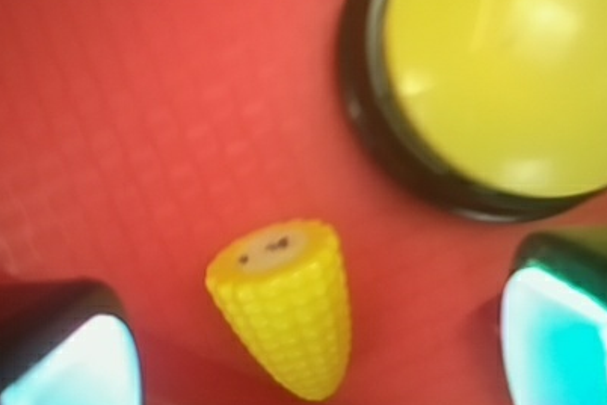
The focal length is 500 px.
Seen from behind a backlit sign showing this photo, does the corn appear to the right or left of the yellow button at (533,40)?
right
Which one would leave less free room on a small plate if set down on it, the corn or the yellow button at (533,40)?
the yellow button
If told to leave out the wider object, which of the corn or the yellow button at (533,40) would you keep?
the corn
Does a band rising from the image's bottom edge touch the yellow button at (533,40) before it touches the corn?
no
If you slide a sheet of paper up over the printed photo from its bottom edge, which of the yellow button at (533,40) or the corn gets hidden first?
the corn
